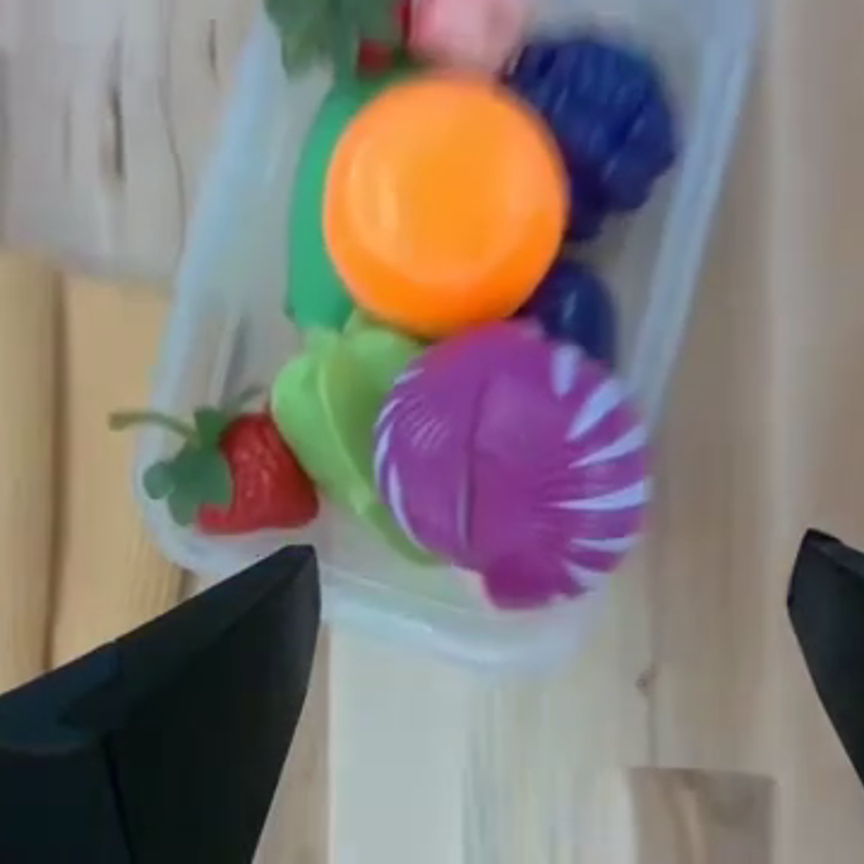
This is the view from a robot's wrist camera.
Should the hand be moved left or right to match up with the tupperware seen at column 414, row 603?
left
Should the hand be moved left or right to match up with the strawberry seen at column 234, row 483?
left
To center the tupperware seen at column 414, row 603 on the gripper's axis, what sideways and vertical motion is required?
left 3.0 cm, then down 7.1 cm
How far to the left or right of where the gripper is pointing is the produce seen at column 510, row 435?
left 0.5 cm
